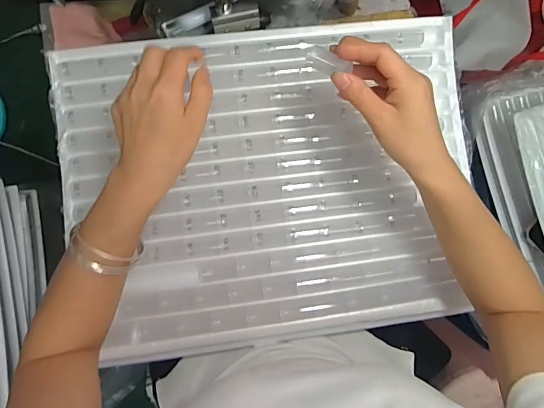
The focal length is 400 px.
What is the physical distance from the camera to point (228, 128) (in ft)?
1.465

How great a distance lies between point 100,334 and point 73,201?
0.153m

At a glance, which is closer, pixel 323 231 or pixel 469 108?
pixel 323 231

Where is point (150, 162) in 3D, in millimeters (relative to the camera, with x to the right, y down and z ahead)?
(-97, -34, 320)

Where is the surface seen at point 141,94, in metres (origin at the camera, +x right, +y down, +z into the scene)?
(-0.103, -0.088, 0.313)

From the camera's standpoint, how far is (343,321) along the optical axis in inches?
18.65

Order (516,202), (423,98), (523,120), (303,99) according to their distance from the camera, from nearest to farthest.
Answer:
(423,98) → (303,99) → (523,120) → (516,202)

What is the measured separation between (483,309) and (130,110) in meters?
0.362

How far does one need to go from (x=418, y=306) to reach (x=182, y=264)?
0.889 ft

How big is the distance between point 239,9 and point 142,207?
25.3 centimetres

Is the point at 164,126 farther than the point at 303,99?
No

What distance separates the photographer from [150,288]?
444 millimetres

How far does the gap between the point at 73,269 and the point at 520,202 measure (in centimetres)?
71.4

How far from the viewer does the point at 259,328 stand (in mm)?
457

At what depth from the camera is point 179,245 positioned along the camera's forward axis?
443mm

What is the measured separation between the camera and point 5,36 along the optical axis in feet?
3.670

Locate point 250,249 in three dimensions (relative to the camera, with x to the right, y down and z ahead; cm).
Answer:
(-2.4, 4.9, 44.6)

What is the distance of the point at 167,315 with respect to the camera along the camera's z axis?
44.6 centimetres

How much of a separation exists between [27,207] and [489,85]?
0.887m

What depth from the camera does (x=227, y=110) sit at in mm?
446

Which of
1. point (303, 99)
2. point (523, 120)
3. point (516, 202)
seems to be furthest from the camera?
point (516, 202)

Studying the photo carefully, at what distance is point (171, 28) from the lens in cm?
46.5

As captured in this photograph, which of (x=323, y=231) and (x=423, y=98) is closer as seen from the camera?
(x=423, y=98)
